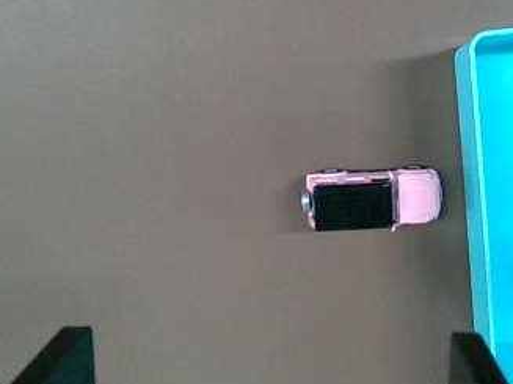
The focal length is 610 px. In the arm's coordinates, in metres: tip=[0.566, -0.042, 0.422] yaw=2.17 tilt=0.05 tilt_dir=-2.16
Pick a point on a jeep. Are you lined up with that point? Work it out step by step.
Jeep: pixel (372, 201)
Going straight down, the gripper lands at: (310, 150)
Error right in the image: about 0.057 m
Error up in the image: about -0.041 m
Image right, in the arm's axes = (cos(yaw), sin(yaw)) = (cos(2.17), sin(2.17)) = (-0.564, 0.826)
Image up, in the arm's axes = (-sin(yaw), cos(yaw)) = (-0.826, -0.564)
Move = error right * image right + error up * image up = 0.057 * (-0.564, 0.826) + (-0.041) * (-0.826, -0.564) = (0.002, 0.070) m
Target = tip + move = (0.566, -0.042) + (0.002, 0.070) = (0.568, 0.028) m
Distance to move = sqrt(0.002^2 + 0.070^2) = 0.070 m
Lined up (within 0.02 m)? 0.070 >= 0.02, so no
